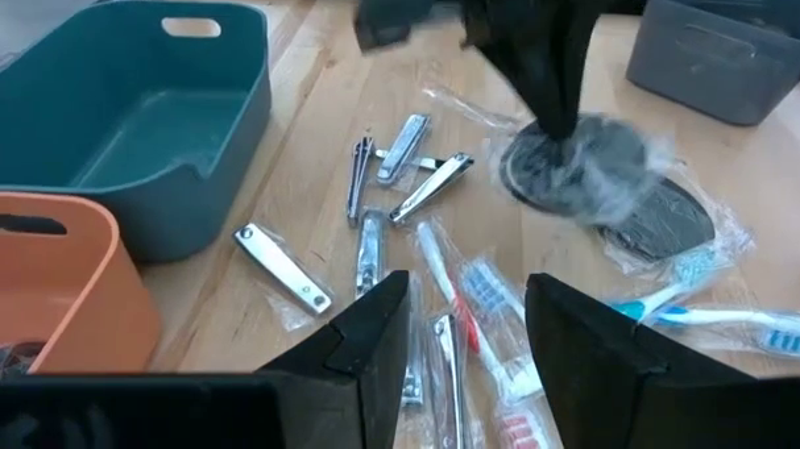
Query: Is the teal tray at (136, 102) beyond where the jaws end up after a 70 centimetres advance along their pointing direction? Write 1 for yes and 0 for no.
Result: 0
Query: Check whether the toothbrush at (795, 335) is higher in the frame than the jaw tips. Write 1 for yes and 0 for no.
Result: 0.
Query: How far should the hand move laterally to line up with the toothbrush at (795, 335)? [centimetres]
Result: Probably 19.4 centimetres right.
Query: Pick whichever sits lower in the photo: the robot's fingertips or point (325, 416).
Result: In the photo, point (325, 416) appears lower than the robot's fingertips.
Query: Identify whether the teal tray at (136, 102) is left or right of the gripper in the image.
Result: Left.
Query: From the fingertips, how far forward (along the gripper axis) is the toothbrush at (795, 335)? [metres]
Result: Close to 0.100 metres.
